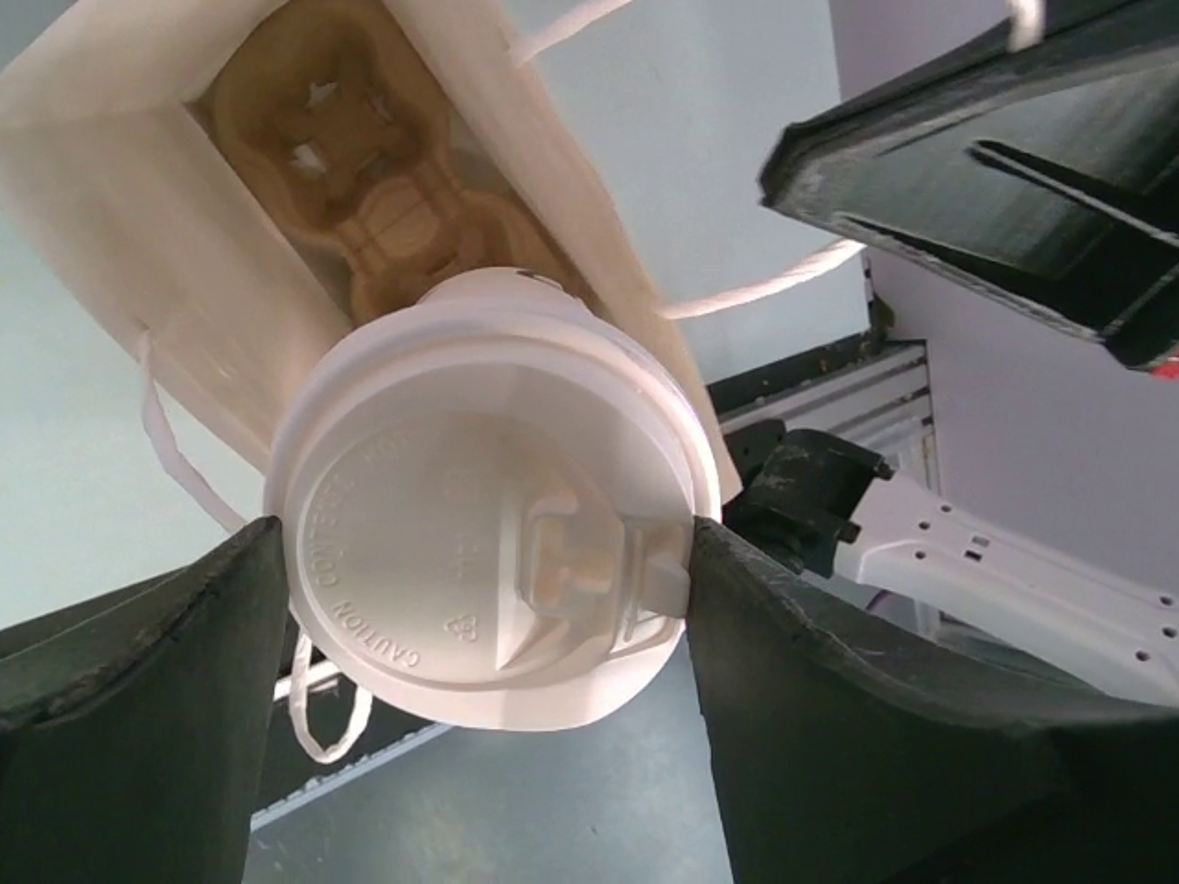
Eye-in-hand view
Of the white lid and the cardboard cup carrier, the one nearer the lens is the white lid.
Measured across, the white lid comes to 83 millimetres.
